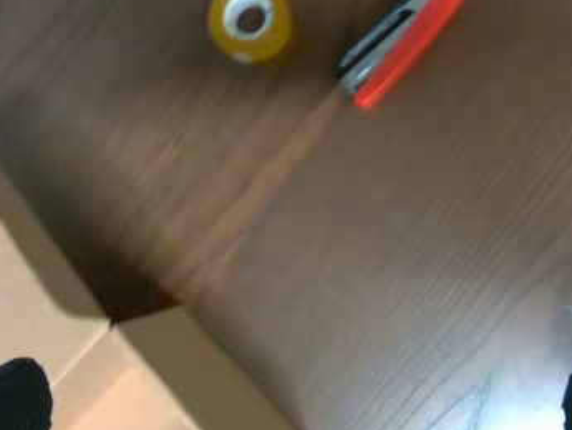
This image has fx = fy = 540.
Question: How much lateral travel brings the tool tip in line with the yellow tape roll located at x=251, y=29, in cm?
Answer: Just about 3.8 cm left.

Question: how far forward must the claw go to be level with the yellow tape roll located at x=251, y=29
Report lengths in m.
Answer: That'd be 0.334 m.

